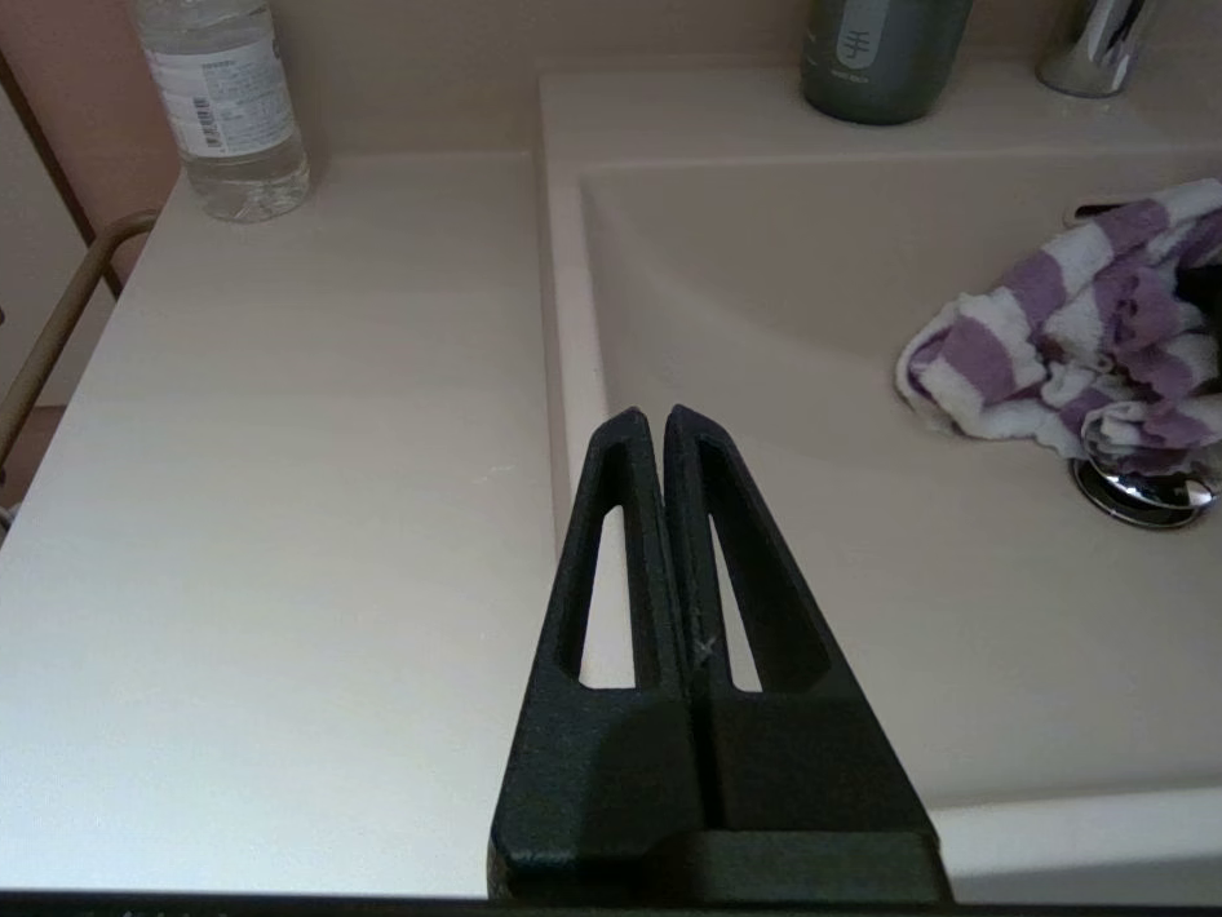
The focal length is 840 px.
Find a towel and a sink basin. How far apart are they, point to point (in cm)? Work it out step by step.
Towel: pixel (1065, 359), depth ≈ 42.5 cm
Sink basin: pixel (1133, 682), depth ≈ 35.9 cm
Difference in the image plane ≈ 15.1 cm
Depth difference = 42.5 - 35.9 = 6.6 cm
Straight-line distance = √(difference in the image plane² + depth difference²) = √(15.1² + 6.6²) = 16.5 cm
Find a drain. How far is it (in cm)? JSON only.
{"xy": [1156, 501], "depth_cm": 41.2}
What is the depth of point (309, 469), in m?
0.347
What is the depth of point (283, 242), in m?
0.460
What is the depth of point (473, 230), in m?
0.468
